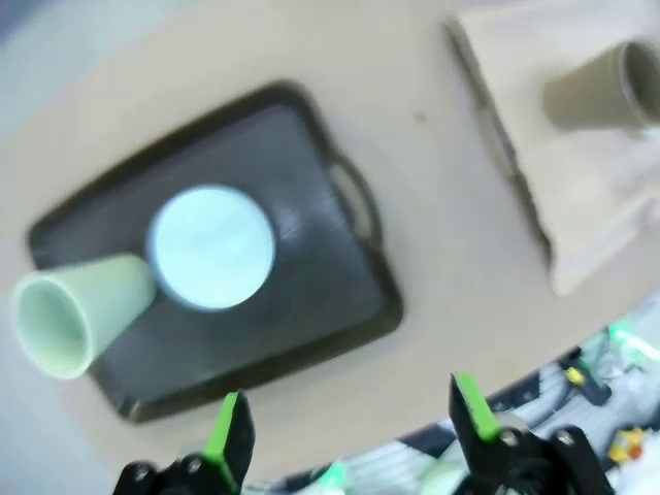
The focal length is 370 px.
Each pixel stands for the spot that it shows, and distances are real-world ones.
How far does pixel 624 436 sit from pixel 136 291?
3.339 feet

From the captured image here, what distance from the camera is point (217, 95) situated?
1.195 ft

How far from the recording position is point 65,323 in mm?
293

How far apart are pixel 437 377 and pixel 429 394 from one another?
0.025 meters

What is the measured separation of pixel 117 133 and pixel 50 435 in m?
0.487

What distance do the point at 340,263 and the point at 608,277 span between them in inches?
14.89

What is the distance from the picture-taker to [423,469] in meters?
0.626

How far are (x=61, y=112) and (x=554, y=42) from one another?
24.21 inches

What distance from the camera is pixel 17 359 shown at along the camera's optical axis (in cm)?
40.8

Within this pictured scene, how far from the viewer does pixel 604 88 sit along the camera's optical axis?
0.248 metres

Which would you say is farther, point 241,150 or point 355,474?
point 355,474

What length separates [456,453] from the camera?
623mm

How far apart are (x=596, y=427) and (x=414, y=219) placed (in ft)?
2.387

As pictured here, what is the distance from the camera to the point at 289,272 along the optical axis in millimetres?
396

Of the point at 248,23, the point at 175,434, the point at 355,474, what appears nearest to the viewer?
the point at 248,23

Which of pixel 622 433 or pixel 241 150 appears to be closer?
pixel 241 150

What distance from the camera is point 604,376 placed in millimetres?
601

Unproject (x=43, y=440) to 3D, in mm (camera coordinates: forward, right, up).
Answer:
(436, -478, -313)

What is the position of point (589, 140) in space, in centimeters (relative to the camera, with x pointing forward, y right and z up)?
(37.7, 32.6, 14.2)

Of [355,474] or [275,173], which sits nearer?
[275,173]

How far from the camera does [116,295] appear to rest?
0.946 ft

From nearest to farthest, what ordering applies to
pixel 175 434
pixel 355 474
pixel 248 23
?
1. pixel 248 23
2. pixel 175 434
3. pixel 355 474

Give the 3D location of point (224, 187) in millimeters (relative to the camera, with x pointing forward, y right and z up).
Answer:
(378, -111, 70)
